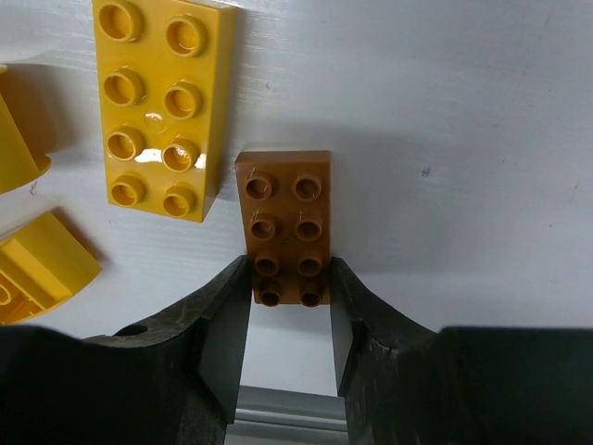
Relative to the camera, the spot at (123, 234) sits at a depth of 5.7 in.
From where the picture was taken, the spot at (400, 156) is about 4.8 in away.
Seen from the camera, the spot at (415, 334) lies at a depth of 2.9 in.
Out of the spot at (435, 328) and the spot at (117, 57), the one further from the camera is the spot at (435, 328).
In camera coordinates, the spot at (246, 315) has a depth of 5.3 in.
The spot at (435, 328) and the spot at (191, 126) are 5.3 in apart.
